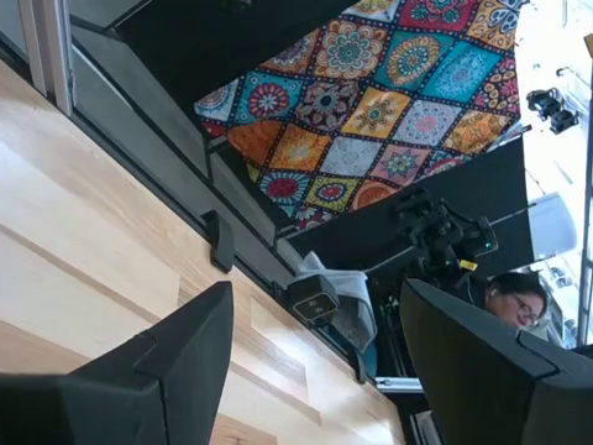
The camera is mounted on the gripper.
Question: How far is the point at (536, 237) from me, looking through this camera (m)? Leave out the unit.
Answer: 2.985

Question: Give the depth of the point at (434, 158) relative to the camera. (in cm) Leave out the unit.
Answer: 264.2

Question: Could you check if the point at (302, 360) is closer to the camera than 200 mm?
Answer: No

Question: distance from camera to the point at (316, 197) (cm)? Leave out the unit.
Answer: 270.0

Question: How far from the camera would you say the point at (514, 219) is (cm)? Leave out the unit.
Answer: 301.5

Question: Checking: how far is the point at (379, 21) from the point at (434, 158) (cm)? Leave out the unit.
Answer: 101.2

